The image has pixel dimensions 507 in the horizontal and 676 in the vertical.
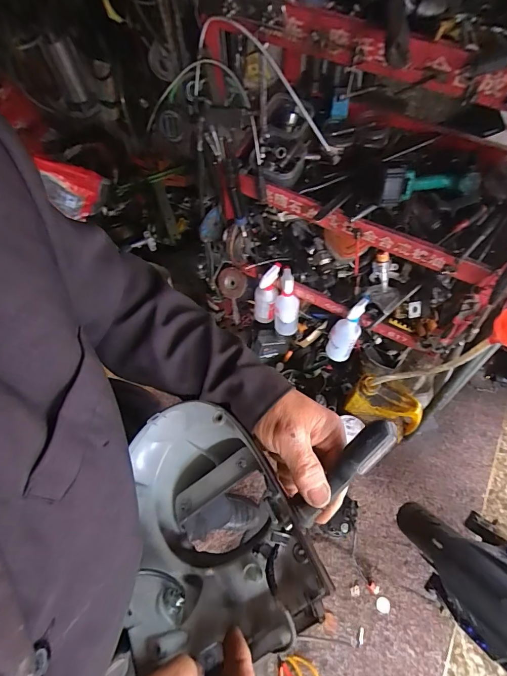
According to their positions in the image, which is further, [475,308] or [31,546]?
[475,308]

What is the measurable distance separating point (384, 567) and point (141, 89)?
5.550 feet

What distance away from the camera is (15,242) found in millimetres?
189

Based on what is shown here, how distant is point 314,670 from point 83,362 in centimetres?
121.6

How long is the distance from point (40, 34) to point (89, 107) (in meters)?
0.23

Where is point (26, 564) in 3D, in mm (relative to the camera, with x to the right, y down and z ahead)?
(-114, 114, 199)

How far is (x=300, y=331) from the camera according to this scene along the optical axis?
4.577 feet

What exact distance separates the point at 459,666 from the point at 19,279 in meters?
1.45

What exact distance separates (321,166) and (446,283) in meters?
0.49

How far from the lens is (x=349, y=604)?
1.12 metres

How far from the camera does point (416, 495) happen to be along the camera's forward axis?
4.060 feet

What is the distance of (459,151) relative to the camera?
86.3cm

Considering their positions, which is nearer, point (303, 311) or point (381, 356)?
point (381, 356)

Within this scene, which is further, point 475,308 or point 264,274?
point 264,274

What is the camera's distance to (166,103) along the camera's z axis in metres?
0.75

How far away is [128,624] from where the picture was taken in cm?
29.1

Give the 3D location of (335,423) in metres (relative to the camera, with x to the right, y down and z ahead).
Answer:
(0.071, 0.071, 0.317)

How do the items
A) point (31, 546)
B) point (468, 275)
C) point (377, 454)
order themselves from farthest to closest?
1. point (468, 275)
2. point (377, 454)
3. point (31, 546)

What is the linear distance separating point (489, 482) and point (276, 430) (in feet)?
4.26

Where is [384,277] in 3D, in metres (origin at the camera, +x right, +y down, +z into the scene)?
(0.372, -0.173, 1.029)

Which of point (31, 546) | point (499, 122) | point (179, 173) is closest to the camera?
point (31, 546)

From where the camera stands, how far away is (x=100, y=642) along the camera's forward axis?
0.24 meters

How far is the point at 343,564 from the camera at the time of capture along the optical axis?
3.801 feet
